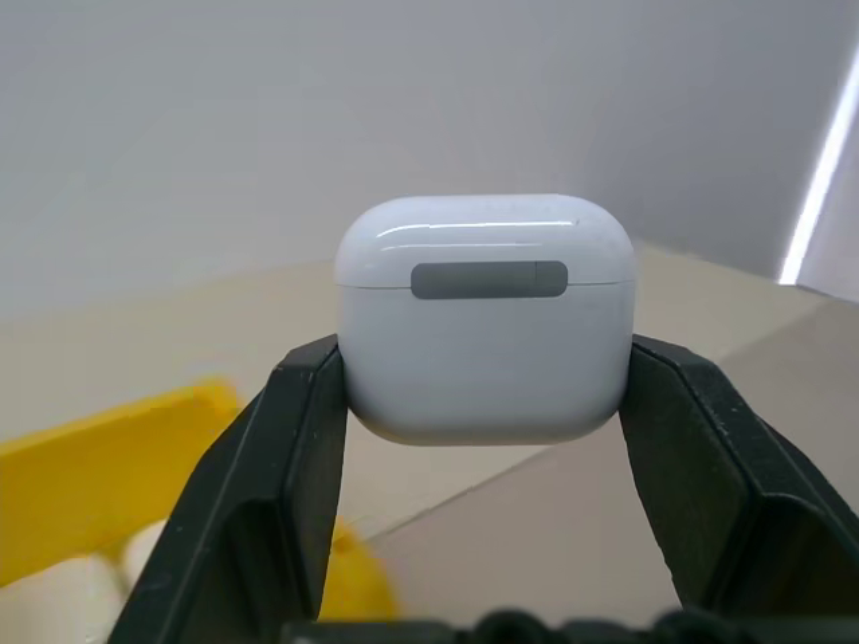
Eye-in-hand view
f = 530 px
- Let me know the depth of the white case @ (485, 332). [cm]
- ~8.4 centimeters
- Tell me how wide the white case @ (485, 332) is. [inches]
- ~1.9 inches
